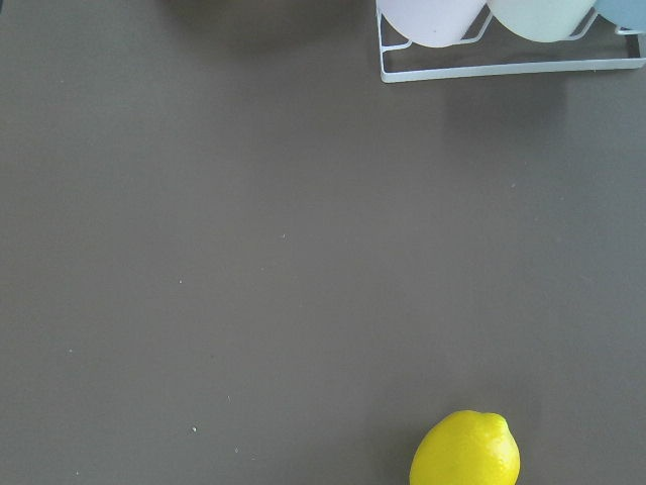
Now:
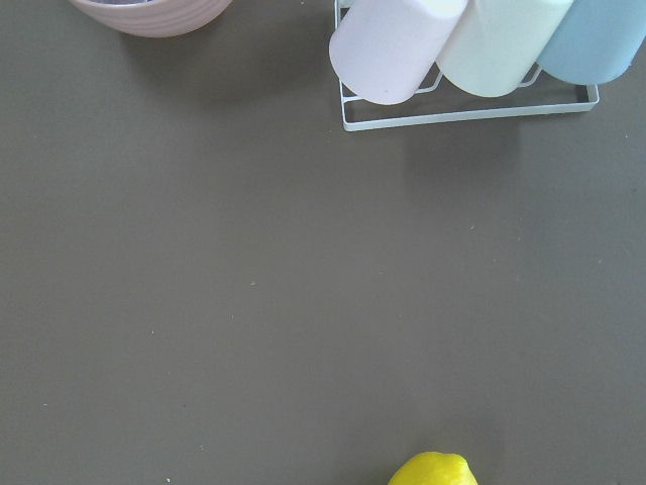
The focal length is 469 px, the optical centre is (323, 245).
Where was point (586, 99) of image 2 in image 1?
[638, 55]
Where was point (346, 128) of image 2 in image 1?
[384, 79]
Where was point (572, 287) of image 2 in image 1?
[616, 249]
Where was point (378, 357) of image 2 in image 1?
[411, 314]
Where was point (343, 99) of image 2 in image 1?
[382, 48]
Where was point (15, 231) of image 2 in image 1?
[41, 177]
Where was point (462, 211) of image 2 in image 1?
[503, 168]
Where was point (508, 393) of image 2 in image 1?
[545, 355]
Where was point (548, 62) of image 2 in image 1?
[605, 6]
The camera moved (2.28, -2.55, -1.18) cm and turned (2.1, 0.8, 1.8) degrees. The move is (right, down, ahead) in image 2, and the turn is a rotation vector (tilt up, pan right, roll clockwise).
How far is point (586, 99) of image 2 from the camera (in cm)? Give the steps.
Match in image 1: (638, 55)
Lens distortion: small
Corrected for the turn = (638, 55) rotated by (-2.1, -0.8, -1.8) degrees = (619, 67)
Parallax in x = 619 − 586 = 33 px
Pixels from centre = 619 − 323 = 296 px
Depth = (focal length × move right − pixels from centre × move ahead) / parallax = (469 × 2.28 − 296 × (-1.18)) / 33 = (1069.32 − (-349.28)) / 33 = 1418.6 / 33 = 43.0 cm
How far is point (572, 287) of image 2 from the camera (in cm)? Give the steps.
Match in image 1: (616, 249)
Lens distortion: small
Corrected for the turn = (616, 249) rotated by (-2.1, -0.8, -1.8) degrees = (607, 257)
Parallax in x = 607 − 572 = 35 px
Pixels from centre = 607 − 323 = 284 px
Depth = (focal length × move right − pixels from centre × move ahead) / parallax = (469 × 2.28 − 284 × (-1.18)) / 35 = (1069.32 − (-335.12)) / 35 = 1404.44 / 35 = 40.1 cm
